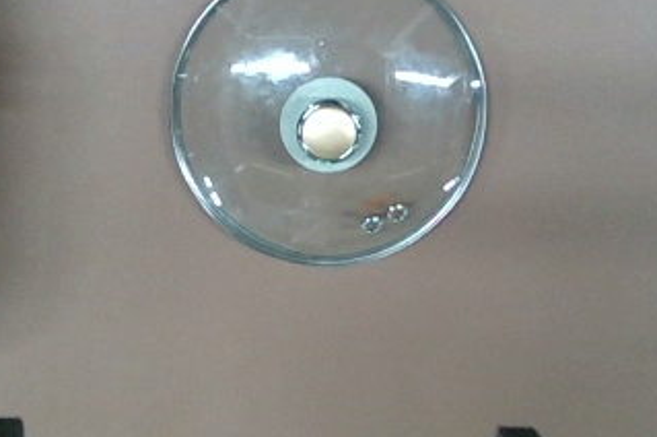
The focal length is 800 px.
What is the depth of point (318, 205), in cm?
62.9
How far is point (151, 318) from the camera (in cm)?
65.5
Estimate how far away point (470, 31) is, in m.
0.60
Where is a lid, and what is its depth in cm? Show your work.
Location: (330, 91)
Edge pixels: (174, 109), (485, 109)
Size in pixels = 485 - 174 = 311 px
Actual size ~ 23.7 cm
Distance from the camera = focal length * actual size / size in pixels = 800 * 23.7 / 311 = 61.0 cm
